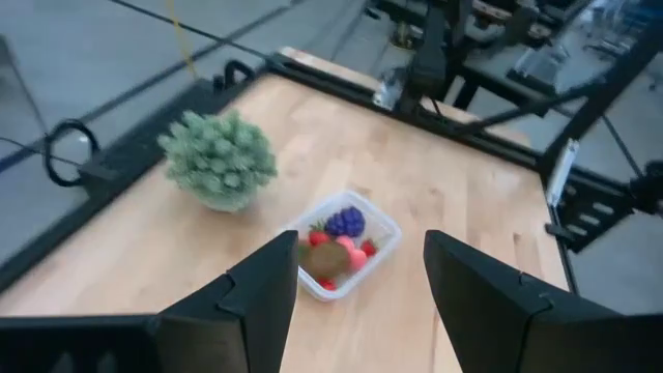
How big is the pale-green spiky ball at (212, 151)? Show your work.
True size ~ 14.0 cm
Endpoints: (182, 121), (254, 193)
Size in the image = sqrt((254 - 182)**2 + (193 - 121)**2) = 102 px
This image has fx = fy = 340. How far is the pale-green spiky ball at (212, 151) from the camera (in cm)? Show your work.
Distance from the camera = focal length * true size / size in the image = 340 * 14.0 / 102 = 46.7 cm
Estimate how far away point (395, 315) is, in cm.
46.2
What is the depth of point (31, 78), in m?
1.930
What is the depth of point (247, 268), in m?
0.077
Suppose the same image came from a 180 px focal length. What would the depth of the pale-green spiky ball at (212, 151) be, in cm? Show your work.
Distance from the camera = focal length * true size / size in the image = 180 * 14.0 / 102 = 24.7 cm
